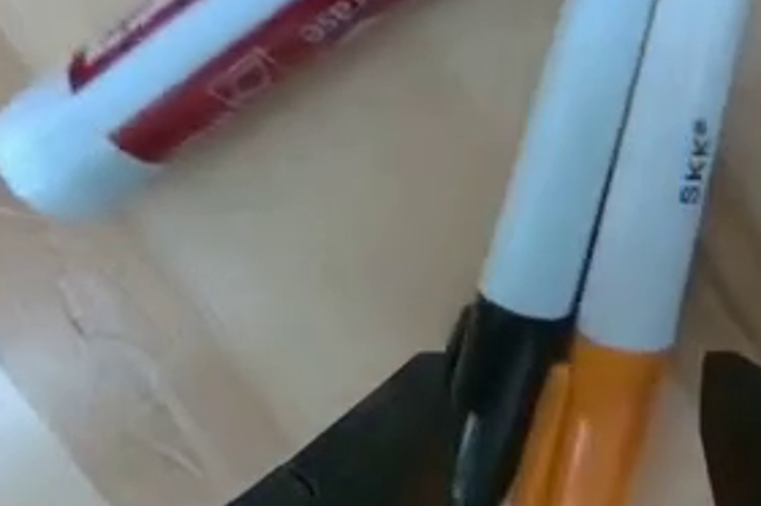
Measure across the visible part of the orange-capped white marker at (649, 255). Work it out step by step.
Real span ≈ 1.1 cm
Endpoints: (598, 240), (690, 267)
Span in pixels = √((690 - 598)² + (267 - 240)²) = 96 px
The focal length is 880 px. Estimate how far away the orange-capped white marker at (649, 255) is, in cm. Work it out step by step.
Distance = focal length × real span / span in pixels = 880 × 1.1 / 96 = 10.1 cm
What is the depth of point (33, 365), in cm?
14.1
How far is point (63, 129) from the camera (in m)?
0.108
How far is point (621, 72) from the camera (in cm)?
10.2
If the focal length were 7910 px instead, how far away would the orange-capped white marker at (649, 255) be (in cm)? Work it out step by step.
Distance = focal length × real span / span in pixels = 7910 × 1.1 / 96 = 90.6 cm
